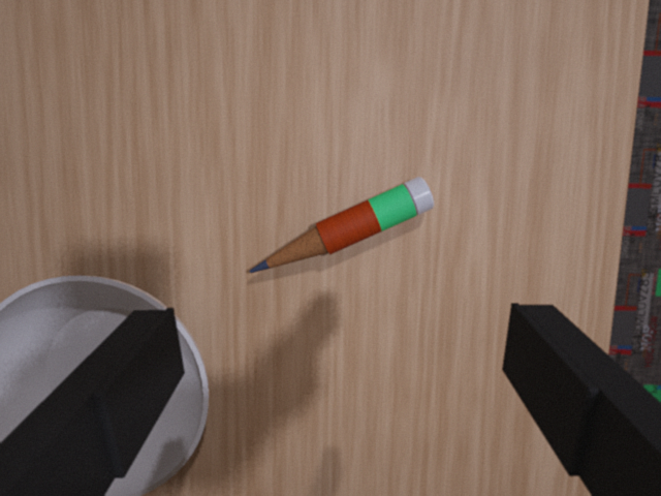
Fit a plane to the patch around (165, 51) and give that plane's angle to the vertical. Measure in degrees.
90 degrees
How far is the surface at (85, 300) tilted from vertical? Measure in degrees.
50 degrees
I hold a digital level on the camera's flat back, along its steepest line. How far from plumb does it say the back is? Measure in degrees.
83 degrees
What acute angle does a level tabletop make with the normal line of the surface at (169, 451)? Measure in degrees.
39 degrees
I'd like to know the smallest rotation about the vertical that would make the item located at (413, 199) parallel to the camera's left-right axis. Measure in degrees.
24 degrees
